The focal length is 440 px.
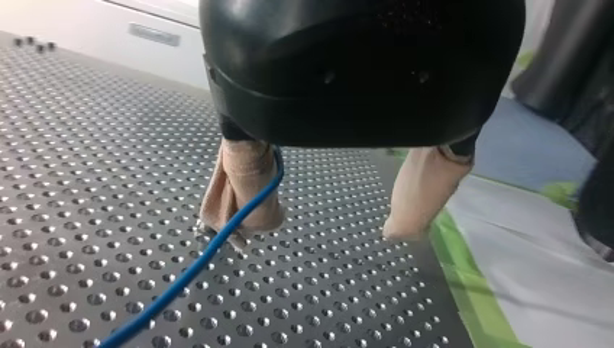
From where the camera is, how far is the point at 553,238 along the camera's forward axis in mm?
566

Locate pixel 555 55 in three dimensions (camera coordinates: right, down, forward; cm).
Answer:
(60.4, -32.7, 109.6)

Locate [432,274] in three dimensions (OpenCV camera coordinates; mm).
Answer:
(102, 74, 375)

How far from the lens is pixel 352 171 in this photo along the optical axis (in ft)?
1.78

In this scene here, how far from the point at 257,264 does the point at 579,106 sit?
3.497 feet

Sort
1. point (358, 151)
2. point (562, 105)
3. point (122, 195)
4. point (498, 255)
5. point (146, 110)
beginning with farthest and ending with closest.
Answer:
point (562, 105) → point (358, 151) → point (146, 110) → point (498, 255) → point (122, 195)

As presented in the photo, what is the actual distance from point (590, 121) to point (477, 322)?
0.92 m

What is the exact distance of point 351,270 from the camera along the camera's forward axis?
1.123 ft

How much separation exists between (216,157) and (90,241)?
194 millimetres

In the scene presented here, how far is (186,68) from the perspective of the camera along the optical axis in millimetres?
1085

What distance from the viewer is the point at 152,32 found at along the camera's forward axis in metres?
1.05

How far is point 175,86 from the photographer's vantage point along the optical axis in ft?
2.10

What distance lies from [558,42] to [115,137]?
108.7 cm

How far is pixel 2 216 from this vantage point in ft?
0.90

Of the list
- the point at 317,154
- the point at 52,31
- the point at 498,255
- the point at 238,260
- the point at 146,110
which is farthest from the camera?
the point at 52,31

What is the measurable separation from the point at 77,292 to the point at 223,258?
0.309 ft

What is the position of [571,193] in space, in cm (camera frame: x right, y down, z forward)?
(44.9, 1.0, 76.5)

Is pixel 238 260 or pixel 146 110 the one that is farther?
pixel 146 110

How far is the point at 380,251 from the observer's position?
0.38 m

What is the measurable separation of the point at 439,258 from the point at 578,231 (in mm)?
347

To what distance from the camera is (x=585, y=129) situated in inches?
40.97

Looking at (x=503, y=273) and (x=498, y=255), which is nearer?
(x=503, y=273)
